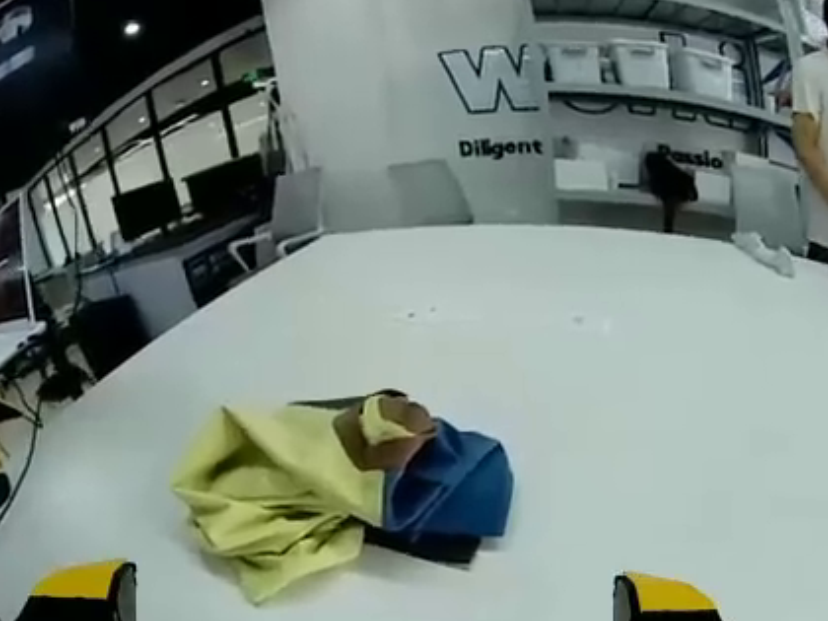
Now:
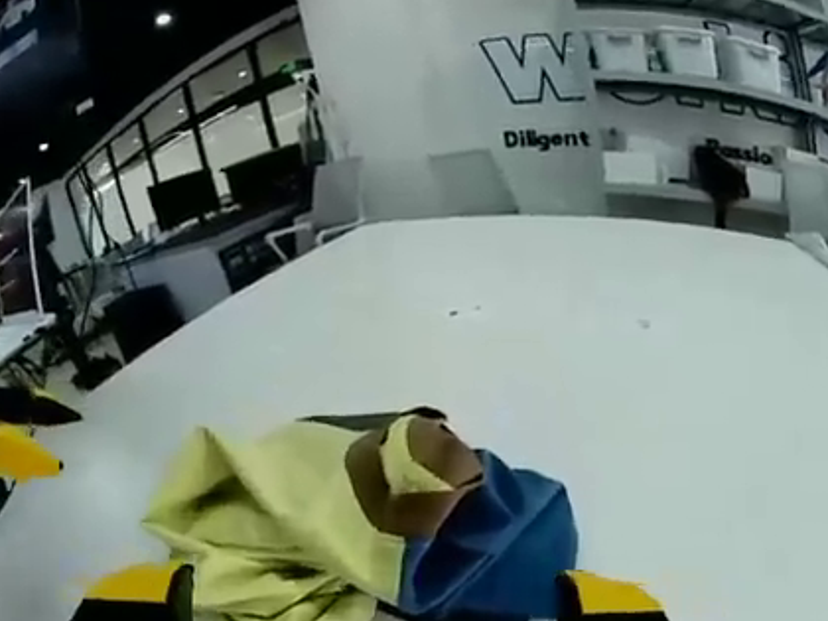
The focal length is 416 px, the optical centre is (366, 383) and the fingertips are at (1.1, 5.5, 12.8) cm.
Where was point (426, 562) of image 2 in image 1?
[399, 488]
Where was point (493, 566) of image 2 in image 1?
[449, 497]
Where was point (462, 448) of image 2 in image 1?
[420, 409]
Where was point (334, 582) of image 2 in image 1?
[329, 521]
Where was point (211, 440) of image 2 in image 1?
[229, 415]
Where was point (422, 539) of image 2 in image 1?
[395, 470]
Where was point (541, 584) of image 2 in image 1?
[486, 510]
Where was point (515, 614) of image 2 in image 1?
[469, 534]
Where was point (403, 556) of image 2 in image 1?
[383, 486]
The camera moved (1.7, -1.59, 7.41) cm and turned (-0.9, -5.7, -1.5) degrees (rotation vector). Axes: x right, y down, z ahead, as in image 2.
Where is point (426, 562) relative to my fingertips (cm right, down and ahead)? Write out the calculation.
Same point in image 1: (399, 488)
Lens distortion: too large to triangulate
Estimated depth: about 16.8 cm
Right of the camera: about 2.6 cm
Down from the camera: about 7.8 cm
From the fingertips = (right, down, depth) - fingertips = (2.6, 7.8, 16.8) - (1.1, 5.5, 12.8) = (1.5, 2.3, 4.0) cm
Would closing now pinch that exact spot? no
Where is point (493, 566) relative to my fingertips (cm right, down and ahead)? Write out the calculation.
Same point in image 1: (449, 497)
Lens distortion: too large to triangulate
Estimated depth: about 17.6 cm
Right of the camera: about 6.0 cm
Down from the camera: about 8.6 cm
From the fingertips = (right, down, depth) - fingertips = (6.0, 8.6, 17.6) - (1.1, 5.5, 12.8) = (4.9, 3.1, 4.8) cm
Would closing now pinch that exact spot? no
